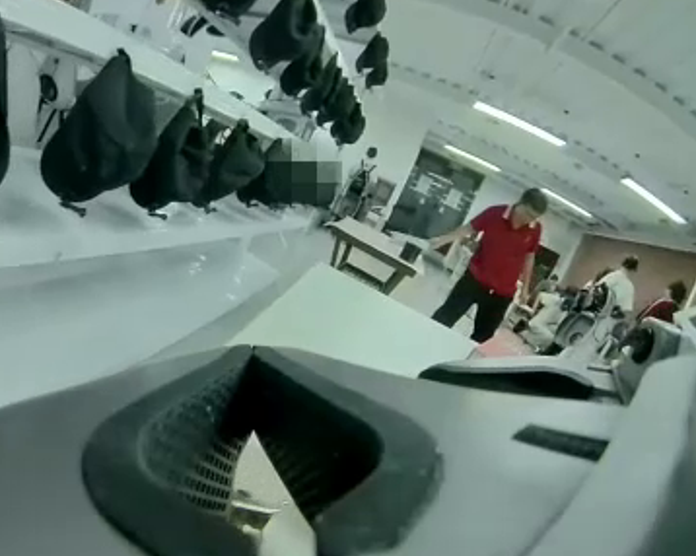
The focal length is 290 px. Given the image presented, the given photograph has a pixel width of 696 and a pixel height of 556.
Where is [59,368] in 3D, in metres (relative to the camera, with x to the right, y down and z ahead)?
(-0.880, 0.364, 0.670)

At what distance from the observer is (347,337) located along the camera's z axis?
0.44 m

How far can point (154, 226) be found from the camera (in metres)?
0.60

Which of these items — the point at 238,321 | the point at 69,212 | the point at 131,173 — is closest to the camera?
the point at 131,173

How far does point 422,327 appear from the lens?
2.053 feet

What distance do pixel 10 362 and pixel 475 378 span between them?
1.14 m

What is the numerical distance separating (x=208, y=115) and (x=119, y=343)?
91.6 cm

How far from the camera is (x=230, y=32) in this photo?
978 millimetres

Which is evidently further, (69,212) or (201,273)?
(201,273)

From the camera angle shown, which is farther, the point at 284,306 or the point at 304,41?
the point at 304,41

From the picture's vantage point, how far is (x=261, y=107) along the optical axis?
4.987ft

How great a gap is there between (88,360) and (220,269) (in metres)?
1.11

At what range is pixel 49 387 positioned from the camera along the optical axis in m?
0.61

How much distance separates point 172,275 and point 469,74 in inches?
162.33

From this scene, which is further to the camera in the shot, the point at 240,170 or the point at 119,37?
the point at 240,170

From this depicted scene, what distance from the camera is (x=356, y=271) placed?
8.296ft

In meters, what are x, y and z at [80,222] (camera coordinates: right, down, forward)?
(-0.516, -0.084, 0.415)

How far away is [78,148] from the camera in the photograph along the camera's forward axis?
0.25 meters

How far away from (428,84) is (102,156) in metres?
4.71

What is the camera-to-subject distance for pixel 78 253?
405 mm

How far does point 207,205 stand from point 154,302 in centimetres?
76.7

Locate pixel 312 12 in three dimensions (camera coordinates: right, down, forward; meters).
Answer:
(-0.044, -0.667, 0.564)

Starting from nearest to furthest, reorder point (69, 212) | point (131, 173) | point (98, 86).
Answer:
point (98, 86) → point (131, 173) → point (69, 212)
